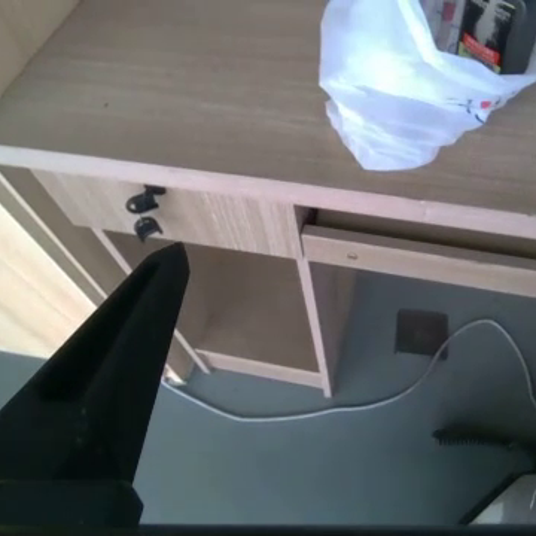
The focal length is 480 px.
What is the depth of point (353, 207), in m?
0.434
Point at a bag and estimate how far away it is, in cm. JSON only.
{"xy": [431, 75], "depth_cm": 34.2}
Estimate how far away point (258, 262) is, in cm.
109.0
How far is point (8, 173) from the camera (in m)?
0.525
